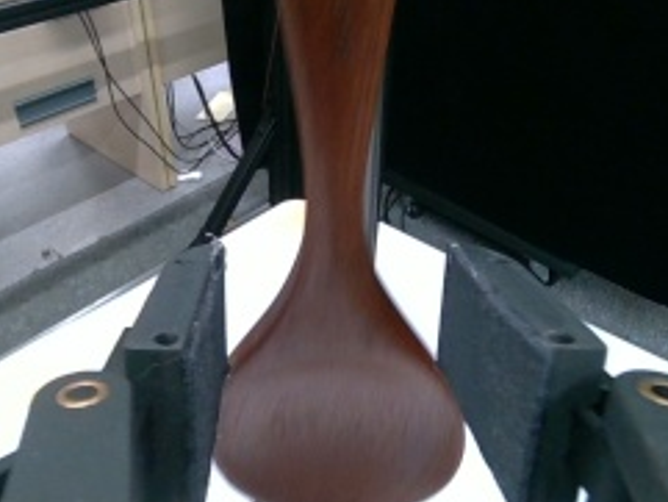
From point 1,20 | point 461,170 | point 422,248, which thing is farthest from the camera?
point 461,170

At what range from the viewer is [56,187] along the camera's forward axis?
177.1cm

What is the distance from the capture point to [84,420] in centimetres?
6.1

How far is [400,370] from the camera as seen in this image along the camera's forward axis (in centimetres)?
10.5

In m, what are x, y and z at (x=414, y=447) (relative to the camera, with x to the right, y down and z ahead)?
(0.013, 0.034, 0.105)

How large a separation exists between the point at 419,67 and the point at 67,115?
86.1 cm

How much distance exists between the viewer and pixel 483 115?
137.5 centimetres

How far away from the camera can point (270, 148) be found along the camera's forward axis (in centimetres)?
157.7

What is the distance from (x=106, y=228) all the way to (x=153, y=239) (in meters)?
0.148

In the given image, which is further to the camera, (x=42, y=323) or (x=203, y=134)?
(x=203, y=134)

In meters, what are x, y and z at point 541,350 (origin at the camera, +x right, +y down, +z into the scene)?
(0.025, 0.012, 0.077)

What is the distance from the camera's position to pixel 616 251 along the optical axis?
1.366 metres

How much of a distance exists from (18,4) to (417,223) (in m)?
1.116

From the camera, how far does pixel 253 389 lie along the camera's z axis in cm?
10.6

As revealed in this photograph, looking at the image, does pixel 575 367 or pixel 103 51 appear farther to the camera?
pixel 103 51

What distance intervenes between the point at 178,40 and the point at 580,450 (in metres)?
1.696

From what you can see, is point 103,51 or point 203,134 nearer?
point 103,51

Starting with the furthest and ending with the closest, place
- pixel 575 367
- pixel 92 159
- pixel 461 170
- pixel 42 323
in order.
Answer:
1. pixel 92 159
2. pixel 461 170
3. pixel 42 323
4. pixel 575 367

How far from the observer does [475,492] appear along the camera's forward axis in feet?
1.350

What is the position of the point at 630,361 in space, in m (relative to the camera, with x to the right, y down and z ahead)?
(0.236, 0.089, 0.506)

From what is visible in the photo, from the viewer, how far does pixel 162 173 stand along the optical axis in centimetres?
175.5

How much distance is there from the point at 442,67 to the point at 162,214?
2.797ft

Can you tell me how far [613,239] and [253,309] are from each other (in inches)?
41.61
